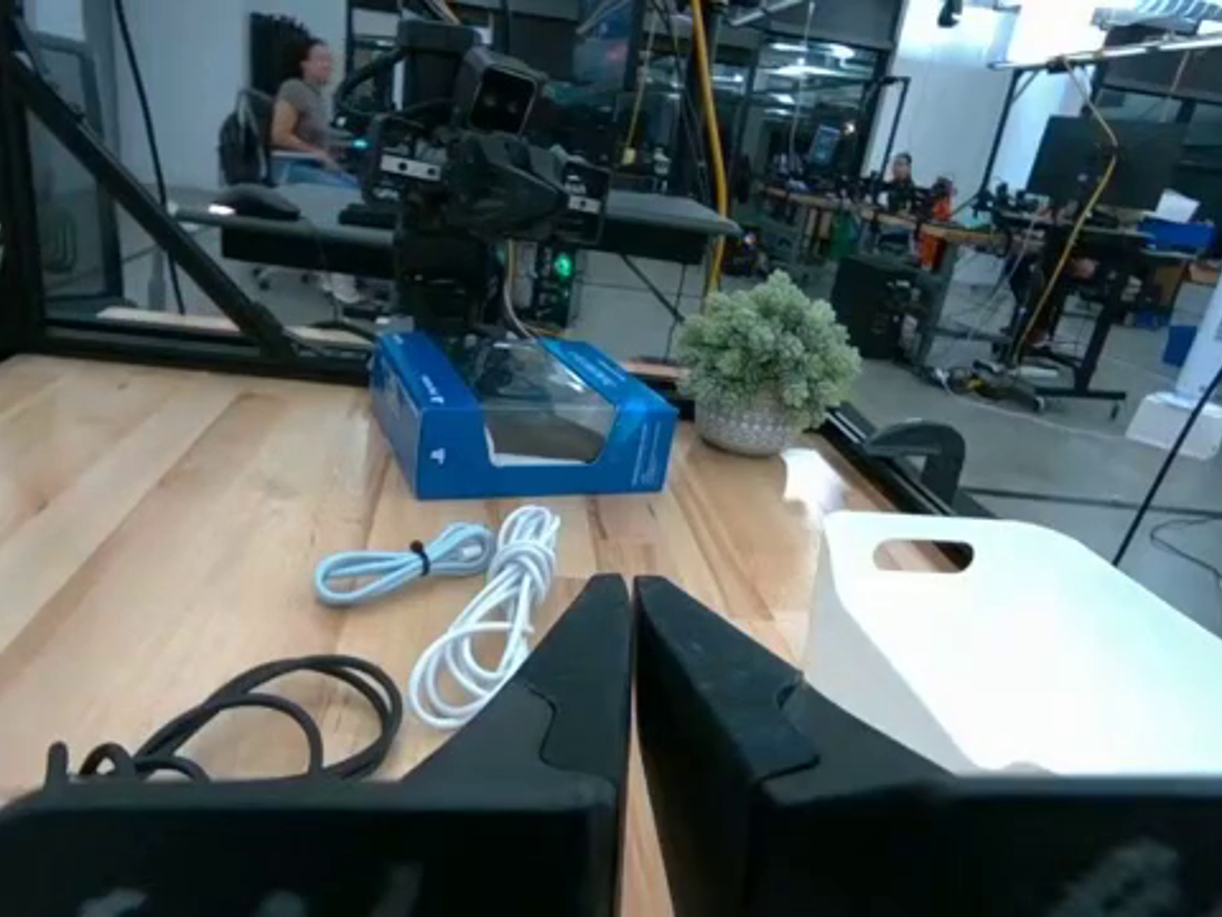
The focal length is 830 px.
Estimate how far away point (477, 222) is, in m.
0.550
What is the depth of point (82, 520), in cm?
46.0
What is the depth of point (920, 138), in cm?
494.2
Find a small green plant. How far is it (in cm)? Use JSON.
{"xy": [772, 357], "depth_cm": 63.8}
